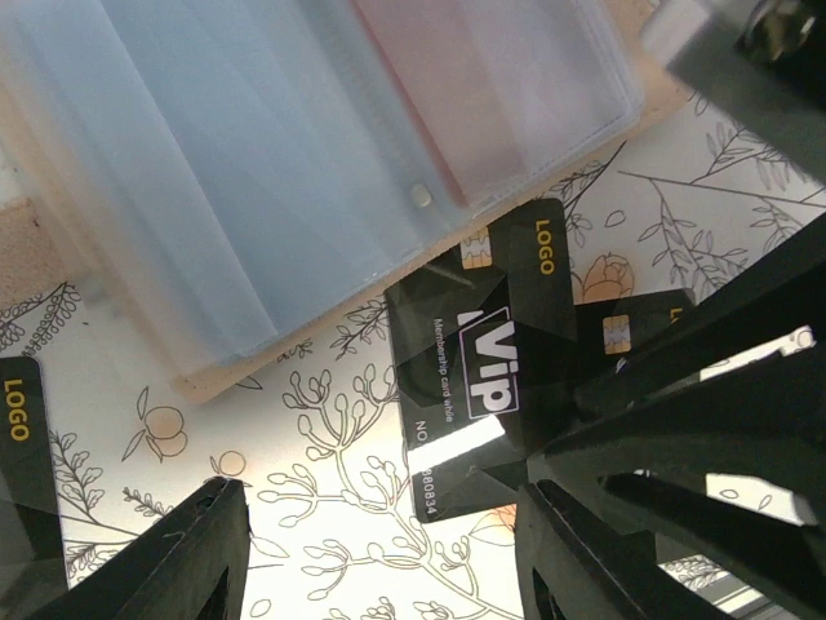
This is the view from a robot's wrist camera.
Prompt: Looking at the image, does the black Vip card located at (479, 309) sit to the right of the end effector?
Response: yes

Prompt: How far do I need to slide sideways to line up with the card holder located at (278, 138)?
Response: left 1.0 in

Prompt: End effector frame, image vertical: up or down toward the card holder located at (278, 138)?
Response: up

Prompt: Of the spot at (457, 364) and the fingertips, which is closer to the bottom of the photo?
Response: the fingertips

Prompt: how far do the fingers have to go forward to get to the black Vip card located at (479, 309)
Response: 2.7 in

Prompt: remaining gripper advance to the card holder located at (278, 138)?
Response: 2.6 in

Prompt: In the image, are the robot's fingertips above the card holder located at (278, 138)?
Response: no

